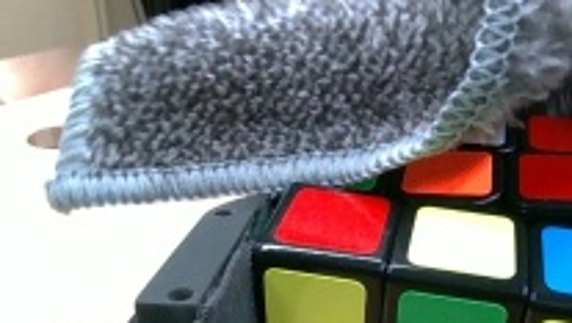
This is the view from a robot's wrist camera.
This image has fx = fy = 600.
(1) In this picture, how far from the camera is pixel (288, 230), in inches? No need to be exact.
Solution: I'd say 3 inches.
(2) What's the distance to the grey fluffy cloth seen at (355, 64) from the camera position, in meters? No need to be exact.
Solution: Depth: 0.11 meters.
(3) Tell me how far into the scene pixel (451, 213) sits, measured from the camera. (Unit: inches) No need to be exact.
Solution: Maybe 3 inches.
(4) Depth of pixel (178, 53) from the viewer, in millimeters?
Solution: I'd estimate 114 millimeters.
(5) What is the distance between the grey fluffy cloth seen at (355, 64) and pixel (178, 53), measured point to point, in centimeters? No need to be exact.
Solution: Around 3 centimeters, point to point.
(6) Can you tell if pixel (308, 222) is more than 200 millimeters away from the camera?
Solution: no
